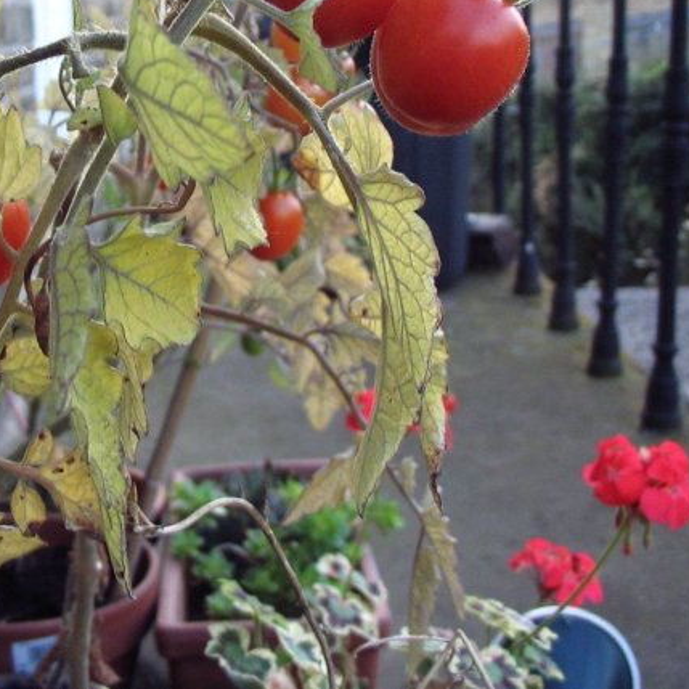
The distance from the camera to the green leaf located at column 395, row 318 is 41.5 cm.
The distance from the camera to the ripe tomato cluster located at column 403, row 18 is 42.1 cm.
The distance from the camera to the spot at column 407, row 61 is 41.7 cm.
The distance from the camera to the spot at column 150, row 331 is 41.6 cm.
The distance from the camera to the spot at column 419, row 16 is 41.7 cm.
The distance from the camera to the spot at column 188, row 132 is 37.7 cm.
